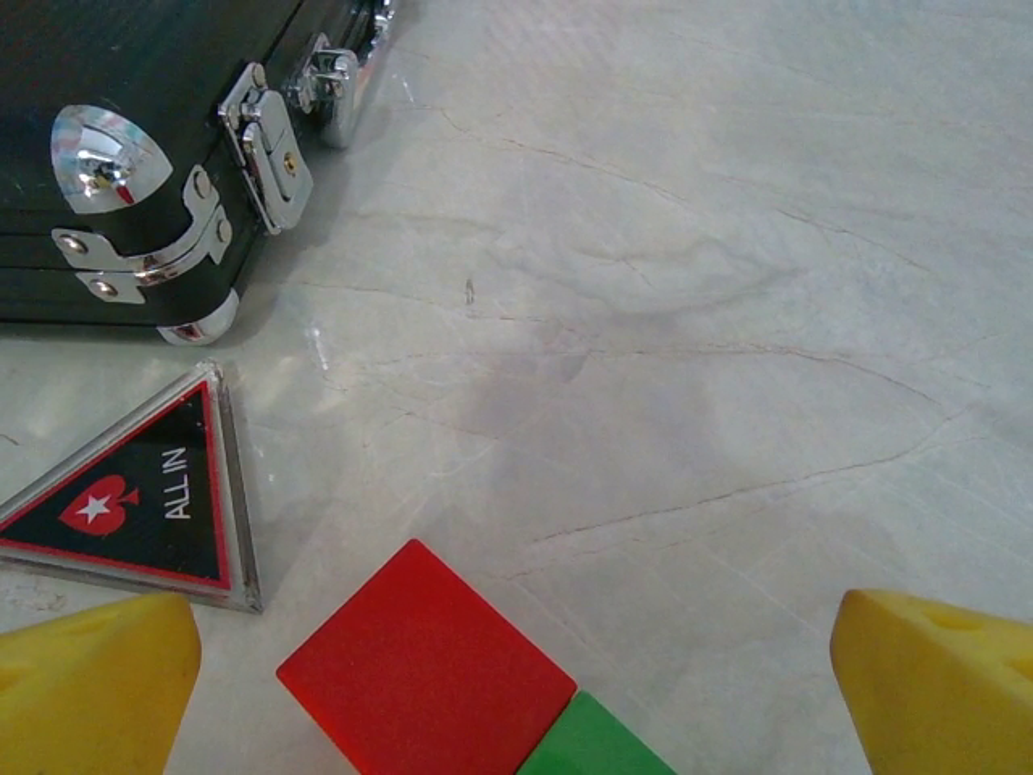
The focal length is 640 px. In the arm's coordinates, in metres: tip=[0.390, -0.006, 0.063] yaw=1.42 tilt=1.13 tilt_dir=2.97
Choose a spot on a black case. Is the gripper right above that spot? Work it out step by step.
Black case: at (129, 146)
Where the gripper would land: (509, 655)
Gap right in the picture ~ -0.077 m
Gap up in the picture ~ 0.088 m
Picture right, in the arm's axes = (cos(yaw), sin(yaw)) = (cos(1.42), sin(1.42)) = (0.150, 0.989)
Picture up, in the arm's axes = (-sin(yaw), cos(yaw)) = (-0.989, 0.150)
Move = gap right * picture right + gap up * picture up = -0.077 * (0.150, 0.989) + 0.088 * (-0.989, 0.150) = (-0.099, -0.063) m
Goal = tip + move = (0.390, -0.006) + (-0.099, -0.063) = (0.291, -0.069) m
Distance to move = sqrt((-0.099)**2 + (-0.063)**2) = 0.117 m
Lined up (within 0.02 m)? 0.117 >= 0.02, so no
